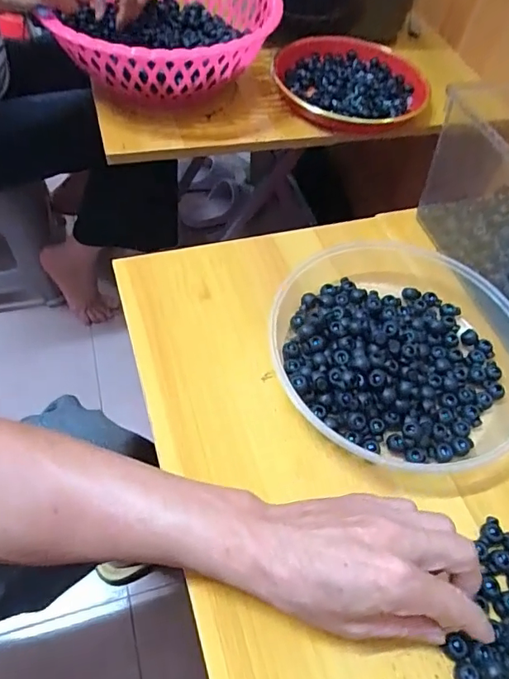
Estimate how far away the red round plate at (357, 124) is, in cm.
71.2
